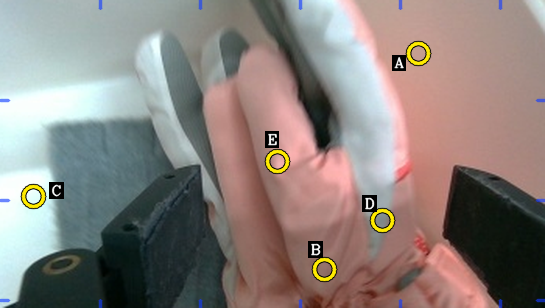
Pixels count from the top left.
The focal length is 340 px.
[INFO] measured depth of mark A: 15 cm
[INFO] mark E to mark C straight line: 16 cm
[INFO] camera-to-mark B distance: 8 cm
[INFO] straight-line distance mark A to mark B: 11 cm
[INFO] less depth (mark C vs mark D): mark D
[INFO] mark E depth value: 9 cm
